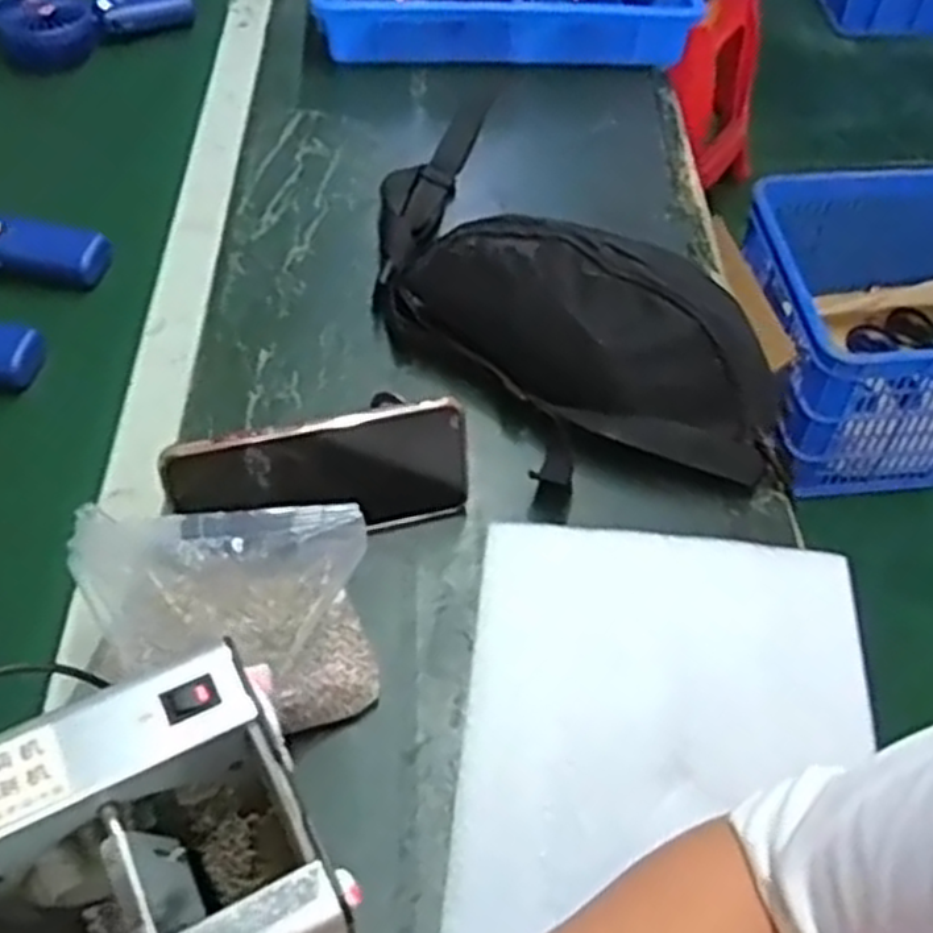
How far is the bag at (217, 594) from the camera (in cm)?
50.0
